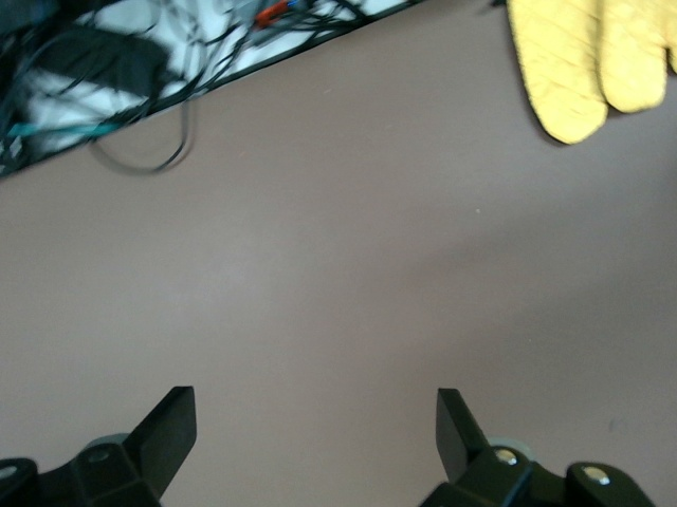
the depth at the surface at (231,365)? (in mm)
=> Its depth is about 620 mm.
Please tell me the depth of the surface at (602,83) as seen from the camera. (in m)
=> Looks like 0.560 m.
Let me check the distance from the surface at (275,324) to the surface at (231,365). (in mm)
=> The distance is about 94 mm.
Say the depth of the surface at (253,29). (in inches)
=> Maybe 23.2 in.
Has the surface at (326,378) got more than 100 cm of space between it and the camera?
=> No
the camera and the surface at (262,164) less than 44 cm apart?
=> No
